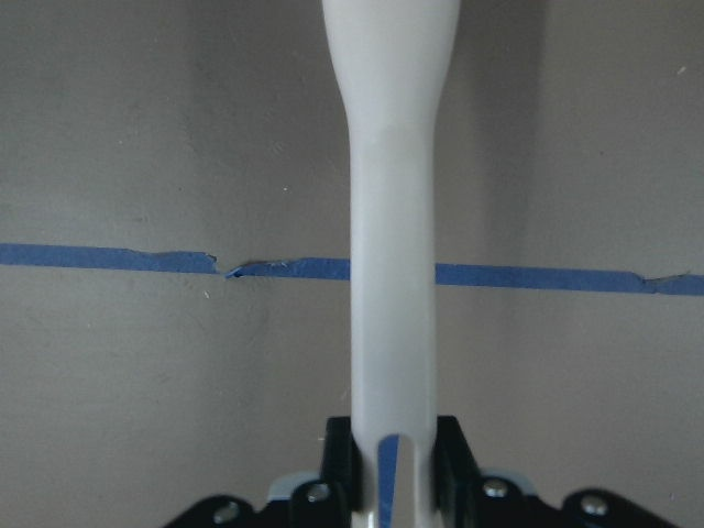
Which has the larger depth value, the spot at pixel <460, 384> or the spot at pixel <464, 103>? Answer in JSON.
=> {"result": "spot at pixel <460, 384>"}
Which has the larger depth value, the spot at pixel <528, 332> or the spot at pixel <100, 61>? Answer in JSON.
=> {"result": "spot at pixel <528, 332>"}
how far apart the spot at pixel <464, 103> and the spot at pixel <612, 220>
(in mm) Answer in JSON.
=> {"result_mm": 81}
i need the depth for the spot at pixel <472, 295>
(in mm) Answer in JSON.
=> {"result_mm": 229}
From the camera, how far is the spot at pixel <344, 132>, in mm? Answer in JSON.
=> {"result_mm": 208}
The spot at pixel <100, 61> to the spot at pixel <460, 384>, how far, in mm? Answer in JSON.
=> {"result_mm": 209}
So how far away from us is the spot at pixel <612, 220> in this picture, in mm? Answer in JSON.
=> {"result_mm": 217}
